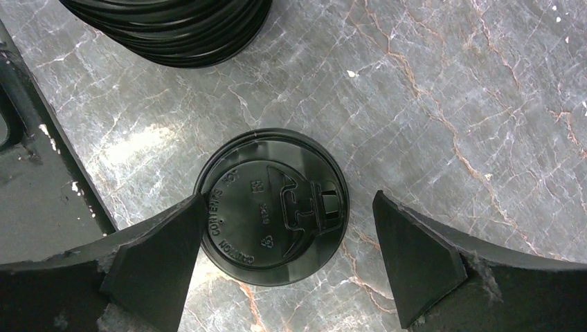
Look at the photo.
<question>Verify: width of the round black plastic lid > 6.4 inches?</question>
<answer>No</answer>
